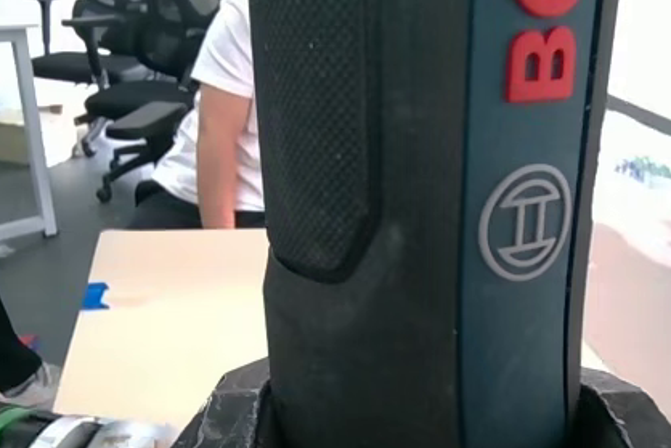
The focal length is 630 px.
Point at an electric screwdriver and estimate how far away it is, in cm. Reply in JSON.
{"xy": [432, 55], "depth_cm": 5.4}
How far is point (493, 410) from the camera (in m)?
0.065
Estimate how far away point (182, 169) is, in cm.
122.1
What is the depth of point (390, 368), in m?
0.063
